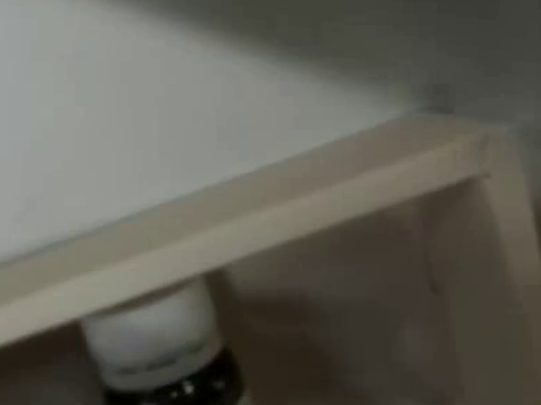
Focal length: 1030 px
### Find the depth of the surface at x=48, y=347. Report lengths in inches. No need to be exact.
7 inches

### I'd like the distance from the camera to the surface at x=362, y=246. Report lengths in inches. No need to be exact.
8 inches

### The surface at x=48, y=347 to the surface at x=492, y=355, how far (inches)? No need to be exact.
3 inches

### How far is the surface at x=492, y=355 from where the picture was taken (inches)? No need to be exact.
8 inches

